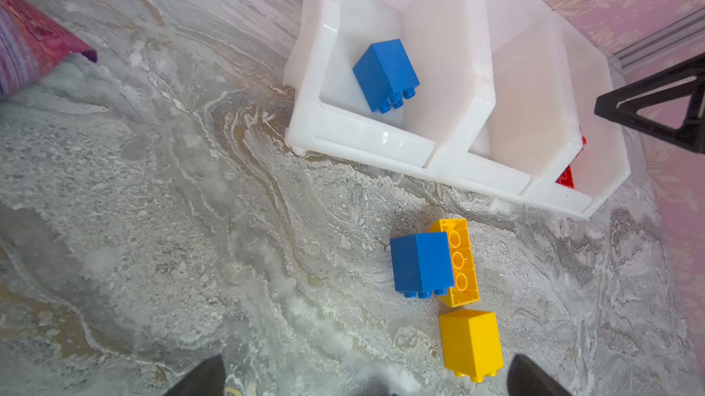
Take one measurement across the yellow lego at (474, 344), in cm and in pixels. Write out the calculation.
True size: about 4.3 cm
Opposite edges: (443, 350), (499, 341)
Size in pixels = sqrt((499 - 443)^2 + (350 - 341)^2) = 57 px
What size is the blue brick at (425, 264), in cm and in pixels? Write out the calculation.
True size: about 4.3 cm
Opposite edges: (393, 270), (451, 261)
Size in pixels = sqrt((451 - 393)^2 + (270 - 261)^2) = 59 px
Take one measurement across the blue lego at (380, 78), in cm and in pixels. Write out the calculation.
True size: about 4.3 cm
Opposite edges: (361, 87), (411, 64)
Size in pixels = sqrt((411 - 361)^2 + (87 - 64)^2) = 55 px
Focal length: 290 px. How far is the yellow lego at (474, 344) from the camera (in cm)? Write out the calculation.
Distance from the camera = focal length * true size / size in pixels = 290 * 4.3 / 57 = 21.9 cm
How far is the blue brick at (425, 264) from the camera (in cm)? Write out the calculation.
Distance from the camera = focal length * true size / size in pixels = 290 * 4.3 / 59 = 21.1 cm
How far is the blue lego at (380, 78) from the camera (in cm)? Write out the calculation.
Distance from the camera = focal length * true size / size in pixels = 290 * 4.3 / 55 = 22.7 cm
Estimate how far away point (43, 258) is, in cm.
13.3
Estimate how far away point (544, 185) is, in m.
0.28
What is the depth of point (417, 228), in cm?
25.1
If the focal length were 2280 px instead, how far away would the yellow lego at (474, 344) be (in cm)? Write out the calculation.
Distance from the camera = focal length * true size / size in pixels = 2280 * 4.3 / 57 = 172.0 cm
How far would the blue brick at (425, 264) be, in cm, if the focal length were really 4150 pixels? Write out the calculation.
Distance from the camera = focal length * true size / size in pixels = 4150 * 4.3 / 59 = 302.5 cm
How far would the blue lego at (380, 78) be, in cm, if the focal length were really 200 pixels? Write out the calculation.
Distance from the camera = focal length * true size / size in pixels = 200 * 4.3 / 55 = 15.6 cm
